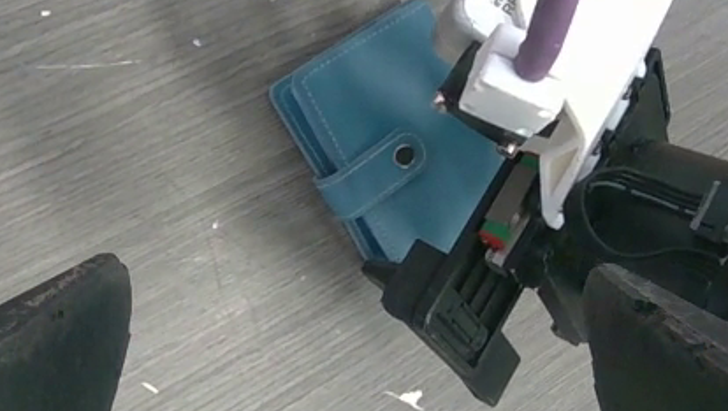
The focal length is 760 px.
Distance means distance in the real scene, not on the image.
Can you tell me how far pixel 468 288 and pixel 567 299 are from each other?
0.032m

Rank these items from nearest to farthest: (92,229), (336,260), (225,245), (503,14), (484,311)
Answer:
(503,14), (484,311), (92,229), (225,245), (336,260)

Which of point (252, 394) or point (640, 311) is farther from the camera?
point (252, 394)

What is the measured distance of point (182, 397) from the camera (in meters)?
0.311

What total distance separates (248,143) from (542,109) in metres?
0.168

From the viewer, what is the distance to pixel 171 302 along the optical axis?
30.5 centimetres

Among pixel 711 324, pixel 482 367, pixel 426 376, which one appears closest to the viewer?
pixel 711 324

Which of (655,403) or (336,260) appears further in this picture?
(336,260)

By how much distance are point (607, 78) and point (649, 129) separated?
0.073m

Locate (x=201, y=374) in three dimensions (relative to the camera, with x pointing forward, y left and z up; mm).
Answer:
(314, 67, -69)

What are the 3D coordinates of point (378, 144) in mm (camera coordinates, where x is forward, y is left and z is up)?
(312, -6, 25)

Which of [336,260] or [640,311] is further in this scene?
[336,260]

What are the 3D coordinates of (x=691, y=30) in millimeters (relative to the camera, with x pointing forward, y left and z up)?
(410, -179, 96)

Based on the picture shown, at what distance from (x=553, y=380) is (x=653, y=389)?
29.7 centimetres

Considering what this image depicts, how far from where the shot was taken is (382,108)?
312 mm

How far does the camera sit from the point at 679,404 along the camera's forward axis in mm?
103

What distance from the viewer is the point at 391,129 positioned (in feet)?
1.035

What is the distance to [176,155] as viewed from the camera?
0.298 metres

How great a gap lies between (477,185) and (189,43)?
0.137 m

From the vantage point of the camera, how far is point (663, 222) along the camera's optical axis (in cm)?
21.5

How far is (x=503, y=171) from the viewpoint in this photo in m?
0.220

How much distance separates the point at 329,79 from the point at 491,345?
122mm

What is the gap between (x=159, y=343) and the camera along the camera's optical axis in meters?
0.305
